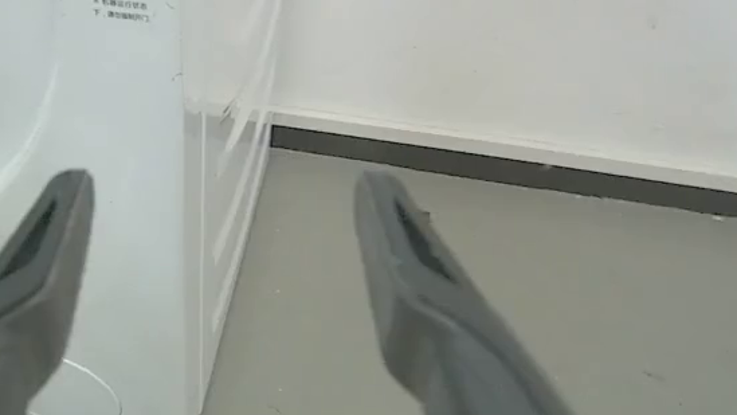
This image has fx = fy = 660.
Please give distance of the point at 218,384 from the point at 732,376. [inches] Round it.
Approximately 22 inches.
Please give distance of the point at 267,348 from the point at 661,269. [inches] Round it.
Approximately 20 inches.
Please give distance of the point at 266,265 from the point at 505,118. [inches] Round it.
Approximately 15 inches.
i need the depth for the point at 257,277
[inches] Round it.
Approximately 32 inches.
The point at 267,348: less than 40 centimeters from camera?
No.
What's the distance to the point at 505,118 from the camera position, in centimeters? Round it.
Approximately 95 centimeters.
